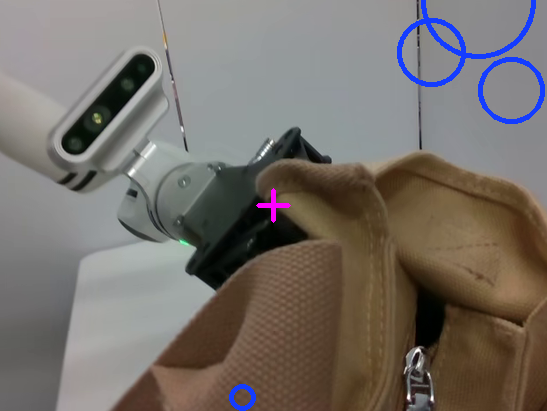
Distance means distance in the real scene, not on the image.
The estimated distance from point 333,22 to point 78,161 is 62 cm.
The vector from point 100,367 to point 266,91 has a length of 47 cm.
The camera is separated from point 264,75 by 82 cm.
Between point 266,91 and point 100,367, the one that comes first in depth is point 100,367.
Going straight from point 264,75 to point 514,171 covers 39 cm.
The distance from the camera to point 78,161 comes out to 30 cm.
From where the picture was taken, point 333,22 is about 82 cm away.
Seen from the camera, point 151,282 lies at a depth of 71 cm.
